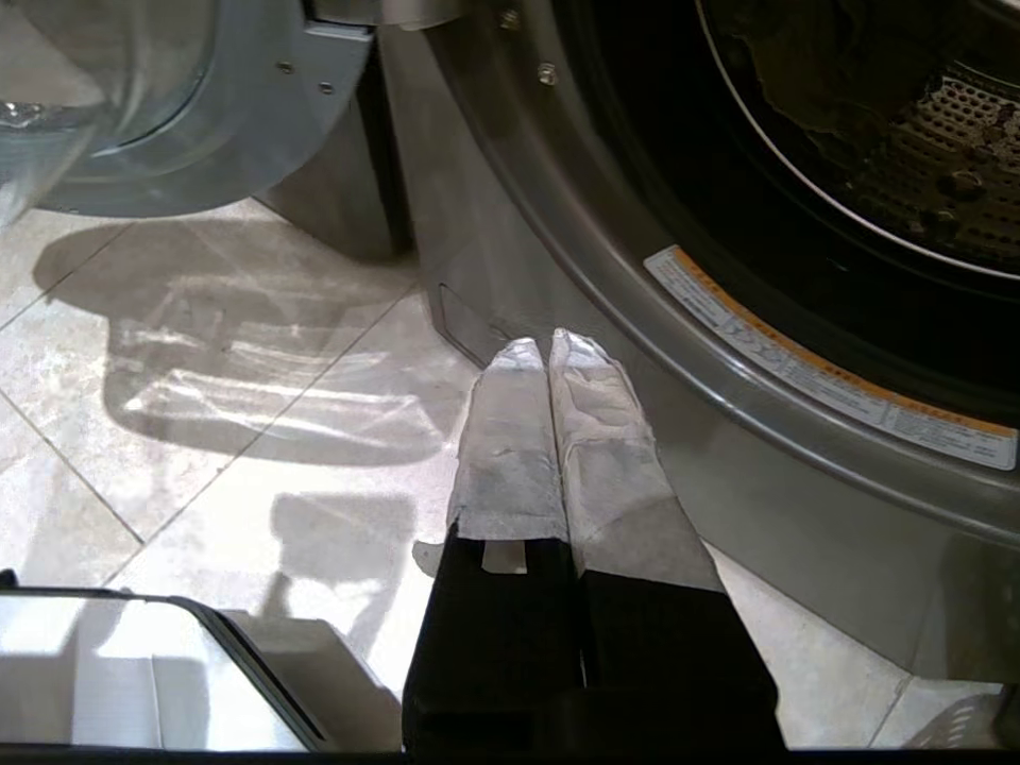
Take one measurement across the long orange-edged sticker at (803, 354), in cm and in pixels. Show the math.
Actual size ≈ 24.6 cm
Opposite edges: (646, 269), (1013, 468)
Size in the image = √((1013 − 646)² + (468 − 269)²) = 417 px
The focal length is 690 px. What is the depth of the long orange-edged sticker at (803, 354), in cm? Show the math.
Distance = focal length × actual size / size in the image = 690 × 24.6 / 417 = 40.7 cm
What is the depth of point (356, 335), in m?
0.822
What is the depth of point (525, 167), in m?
0.445
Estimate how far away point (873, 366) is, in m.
0.391
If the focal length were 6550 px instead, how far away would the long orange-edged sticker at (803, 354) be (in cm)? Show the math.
Distance = focal length × actual size / size in the image = 6550 × 24.6 / 417 = 386.4 cm
